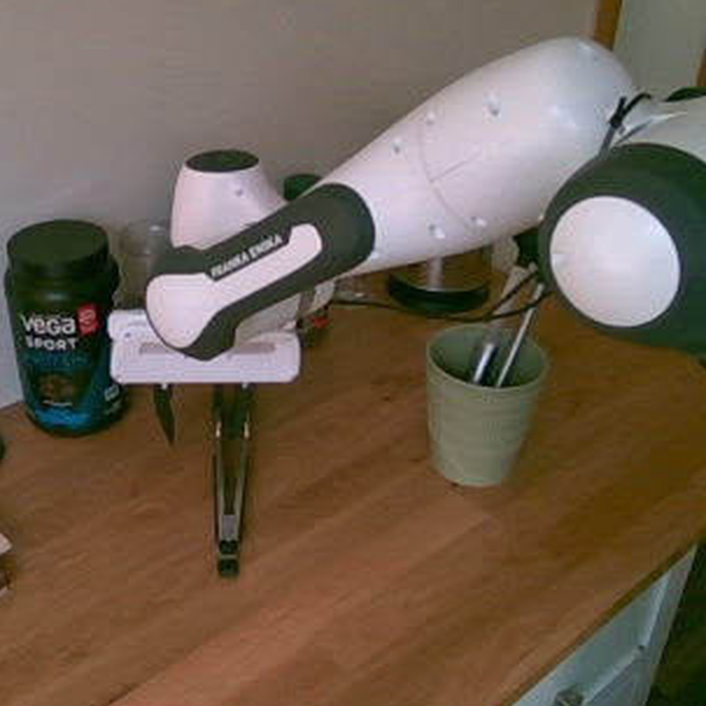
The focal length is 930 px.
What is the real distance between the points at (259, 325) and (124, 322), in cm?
20.2
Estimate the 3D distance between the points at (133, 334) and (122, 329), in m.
0.013
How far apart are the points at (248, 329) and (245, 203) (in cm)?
12.2
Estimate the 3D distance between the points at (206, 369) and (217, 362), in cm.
1.5
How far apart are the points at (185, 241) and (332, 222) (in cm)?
25.5
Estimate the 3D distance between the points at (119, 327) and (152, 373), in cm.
6.4
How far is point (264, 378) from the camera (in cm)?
98.6
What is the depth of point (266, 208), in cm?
82.5
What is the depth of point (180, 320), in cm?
76.1
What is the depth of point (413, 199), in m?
0.616
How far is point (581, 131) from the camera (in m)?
0.531
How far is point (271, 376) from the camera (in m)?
0.985
